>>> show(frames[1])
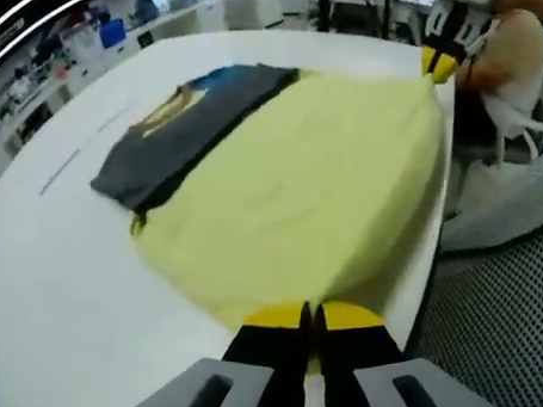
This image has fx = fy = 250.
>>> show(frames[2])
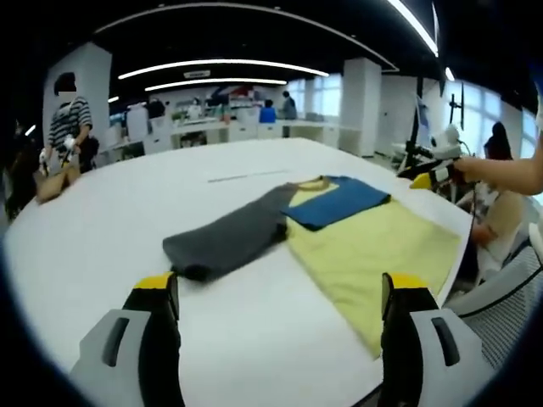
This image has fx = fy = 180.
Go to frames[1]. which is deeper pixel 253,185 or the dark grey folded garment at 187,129 It would be the dark grey folded garment at 187,129.
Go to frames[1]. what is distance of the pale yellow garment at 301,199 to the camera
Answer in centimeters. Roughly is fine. The depth is 21 centimeters.
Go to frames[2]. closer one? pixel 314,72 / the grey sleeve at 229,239 I'd say the grey sleeve at 229,239.
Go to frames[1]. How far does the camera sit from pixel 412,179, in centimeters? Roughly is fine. Depth: 19 centimeters.
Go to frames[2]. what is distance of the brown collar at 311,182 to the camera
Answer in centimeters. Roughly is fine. I'd say 51 centimeters.
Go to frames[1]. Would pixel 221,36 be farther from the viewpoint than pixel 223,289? Yes
